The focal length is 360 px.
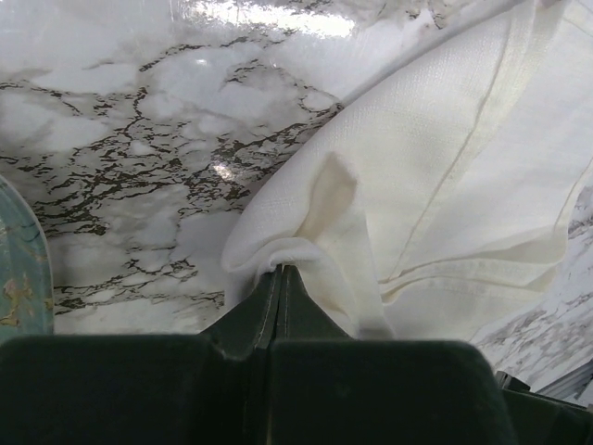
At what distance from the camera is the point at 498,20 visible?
159 millimetres

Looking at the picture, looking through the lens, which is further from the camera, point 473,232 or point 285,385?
point 473,232

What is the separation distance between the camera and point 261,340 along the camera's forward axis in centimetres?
7.4

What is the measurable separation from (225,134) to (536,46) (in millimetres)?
154

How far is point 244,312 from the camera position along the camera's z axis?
0.306 feet

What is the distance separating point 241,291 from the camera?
5.90 inches

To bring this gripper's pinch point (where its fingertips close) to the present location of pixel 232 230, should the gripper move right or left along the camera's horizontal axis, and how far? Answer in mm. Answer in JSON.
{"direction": "left", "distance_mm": 22}

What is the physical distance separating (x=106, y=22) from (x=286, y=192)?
0.264ft

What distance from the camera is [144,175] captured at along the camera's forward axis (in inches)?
5.01

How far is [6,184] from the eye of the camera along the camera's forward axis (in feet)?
0.31

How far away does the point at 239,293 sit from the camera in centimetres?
15.2

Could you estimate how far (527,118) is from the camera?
20.5 centimetres

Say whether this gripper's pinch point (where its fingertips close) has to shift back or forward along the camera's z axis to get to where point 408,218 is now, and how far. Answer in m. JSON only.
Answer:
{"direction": "forward", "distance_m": 0.052}

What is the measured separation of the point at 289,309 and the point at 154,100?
0.261ft

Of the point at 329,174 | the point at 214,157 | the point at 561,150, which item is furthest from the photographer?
the point at 561,150

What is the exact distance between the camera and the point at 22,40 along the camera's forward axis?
0.10 meters

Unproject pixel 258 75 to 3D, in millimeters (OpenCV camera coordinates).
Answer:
(-14, -54, 128)

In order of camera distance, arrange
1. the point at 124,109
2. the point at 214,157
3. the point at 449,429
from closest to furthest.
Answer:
the point at 449,429 < the point at 124,109 < the point at 214,157

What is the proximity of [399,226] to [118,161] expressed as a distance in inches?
5.64

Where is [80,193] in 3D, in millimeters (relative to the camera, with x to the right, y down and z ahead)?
(-73, -11, 120)

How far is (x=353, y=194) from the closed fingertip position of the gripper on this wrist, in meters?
0.05

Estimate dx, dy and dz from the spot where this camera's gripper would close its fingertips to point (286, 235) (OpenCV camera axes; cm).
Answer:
(0.1, -1.5, 0.4)

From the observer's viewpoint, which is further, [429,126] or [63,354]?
[429,126]

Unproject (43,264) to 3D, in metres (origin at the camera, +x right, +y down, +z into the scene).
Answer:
(-0.075, 0.011, 0.105)

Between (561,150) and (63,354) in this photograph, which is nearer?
(63,354)

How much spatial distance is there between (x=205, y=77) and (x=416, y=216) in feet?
0.44

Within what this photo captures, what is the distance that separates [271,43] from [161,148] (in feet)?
0.17
